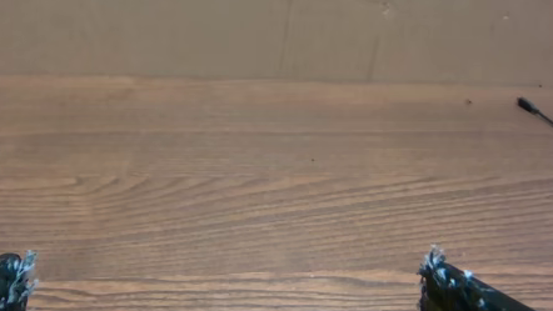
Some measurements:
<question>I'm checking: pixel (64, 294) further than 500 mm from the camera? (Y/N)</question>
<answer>N.</answer>
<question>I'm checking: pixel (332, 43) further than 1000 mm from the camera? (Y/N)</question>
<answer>N.</answer>
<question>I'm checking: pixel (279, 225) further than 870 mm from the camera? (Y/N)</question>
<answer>N.</answer>
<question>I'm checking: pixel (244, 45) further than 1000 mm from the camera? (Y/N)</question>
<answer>N.</answer>
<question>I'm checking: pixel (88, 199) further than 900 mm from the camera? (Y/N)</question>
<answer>N.</answer>
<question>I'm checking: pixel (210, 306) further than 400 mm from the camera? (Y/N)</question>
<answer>N.</answer>
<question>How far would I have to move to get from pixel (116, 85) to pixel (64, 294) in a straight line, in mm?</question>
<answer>355 mm.</answer>
